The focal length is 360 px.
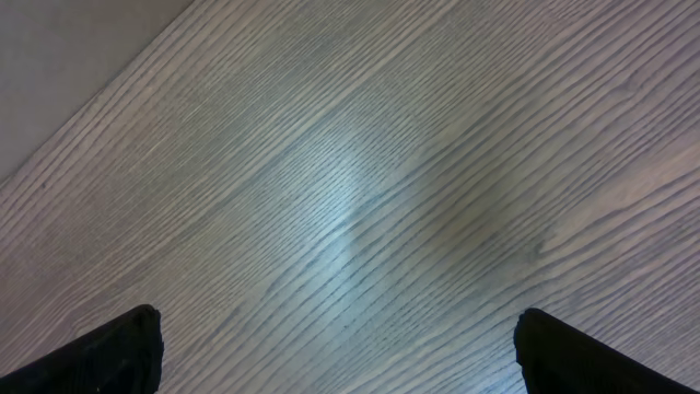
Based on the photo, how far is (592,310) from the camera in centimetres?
29.3

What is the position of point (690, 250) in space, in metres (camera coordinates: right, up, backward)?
(0.276, -0.044, -0.283)

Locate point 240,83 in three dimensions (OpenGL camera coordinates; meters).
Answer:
(-0.100, 0.104, -0.330)

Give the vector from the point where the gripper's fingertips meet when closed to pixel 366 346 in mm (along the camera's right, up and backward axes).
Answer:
(18, -100, -222)

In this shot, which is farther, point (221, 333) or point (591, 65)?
point (221, 333)

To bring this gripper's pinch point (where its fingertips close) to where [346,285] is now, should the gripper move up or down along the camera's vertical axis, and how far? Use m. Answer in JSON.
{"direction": "down", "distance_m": 0.046}

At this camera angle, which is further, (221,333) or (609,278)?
(221,333)

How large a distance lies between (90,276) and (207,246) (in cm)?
13.0

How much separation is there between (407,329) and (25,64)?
0.385 meters

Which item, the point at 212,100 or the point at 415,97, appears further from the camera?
the point at 212,100

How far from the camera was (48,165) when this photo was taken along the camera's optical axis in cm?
35.8

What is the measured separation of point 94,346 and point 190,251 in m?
0.287

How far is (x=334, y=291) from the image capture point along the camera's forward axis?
320mm

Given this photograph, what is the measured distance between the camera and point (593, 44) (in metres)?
0.291

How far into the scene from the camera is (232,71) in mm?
331

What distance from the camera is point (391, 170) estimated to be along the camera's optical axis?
313 mm

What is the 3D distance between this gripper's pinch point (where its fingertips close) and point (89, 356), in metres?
0.057

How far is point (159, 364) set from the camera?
0.094 metres

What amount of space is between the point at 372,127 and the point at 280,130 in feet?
0.276

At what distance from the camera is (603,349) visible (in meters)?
0.069

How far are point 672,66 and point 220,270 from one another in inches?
16.64

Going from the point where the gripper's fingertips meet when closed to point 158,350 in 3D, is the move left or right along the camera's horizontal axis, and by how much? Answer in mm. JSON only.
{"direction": "left", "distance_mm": 49}

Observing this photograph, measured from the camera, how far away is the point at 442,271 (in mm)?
308

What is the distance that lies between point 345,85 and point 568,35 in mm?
191

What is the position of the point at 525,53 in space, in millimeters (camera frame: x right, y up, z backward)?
(151, 120, -298)
